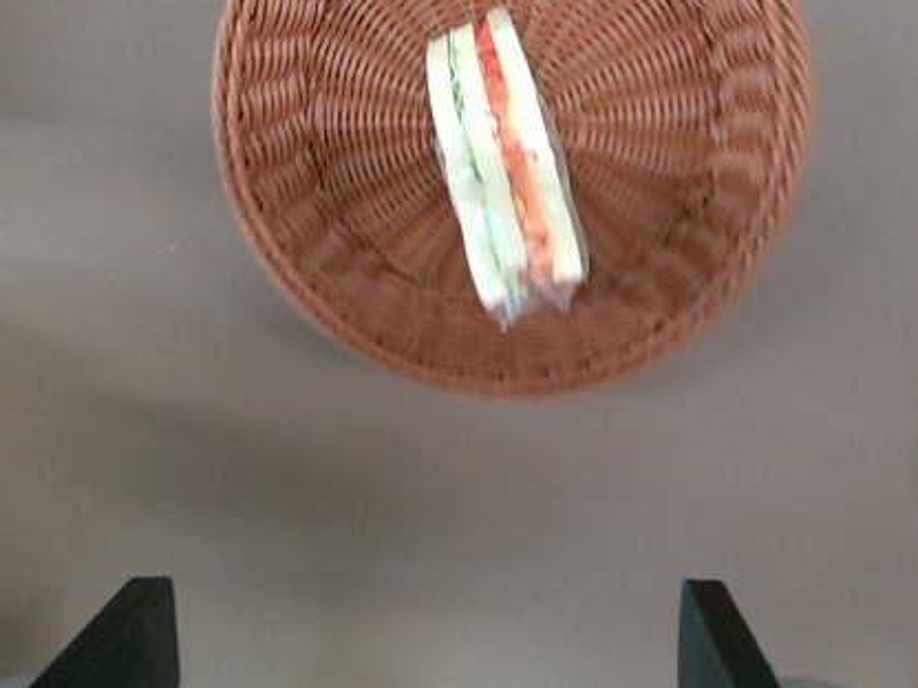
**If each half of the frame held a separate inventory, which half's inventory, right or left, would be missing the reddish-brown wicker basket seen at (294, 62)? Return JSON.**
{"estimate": "right"}

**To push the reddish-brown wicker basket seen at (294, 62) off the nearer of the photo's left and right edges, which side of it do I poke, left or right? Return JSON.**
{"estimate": "right"}

